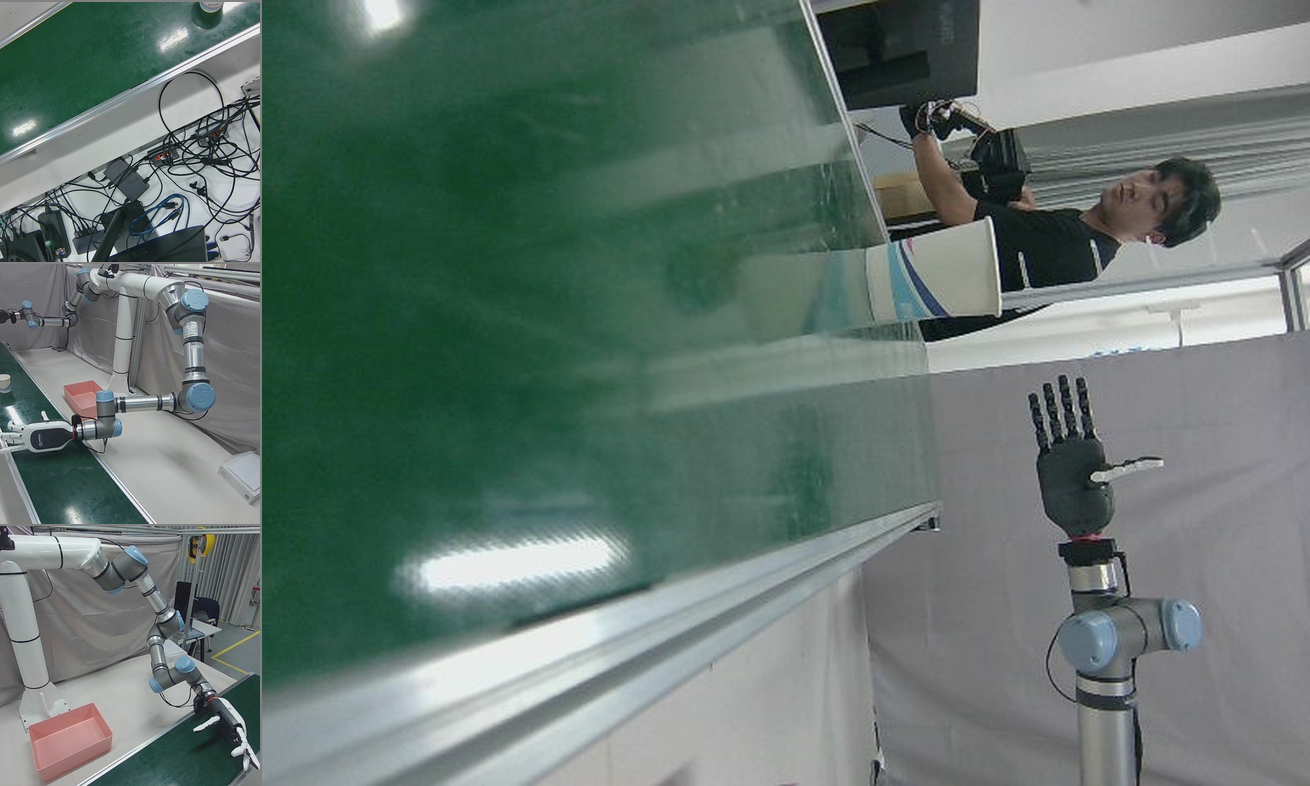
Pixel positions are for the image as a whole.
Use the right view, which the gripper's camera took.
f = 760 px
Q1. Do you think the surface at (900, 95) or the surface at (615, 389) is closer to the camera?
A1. the surface at (615, 389)

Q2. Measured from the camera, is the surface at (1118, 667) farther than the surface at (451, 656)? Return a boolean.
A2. true

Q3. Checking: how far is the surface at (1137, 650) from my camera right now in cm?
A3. ~108.6cm

